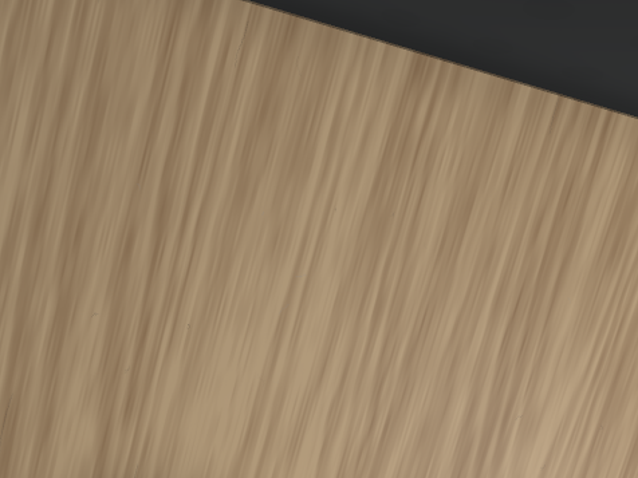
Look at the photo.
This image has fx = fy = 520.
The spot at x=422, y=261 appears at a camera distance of 33.4 cm.
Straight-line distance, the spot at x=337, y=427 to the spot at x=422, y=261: 12.1 cm.
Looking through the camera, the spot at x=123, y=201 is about 30.8 cm away.
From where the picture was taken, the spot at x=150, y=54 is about 30.5 cm away.
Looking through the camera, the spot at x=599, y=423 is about 35.6 cm away.
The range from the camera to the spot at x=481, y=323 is 34.1 cm.
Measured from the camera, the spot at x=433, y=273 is 33.5 cm away.
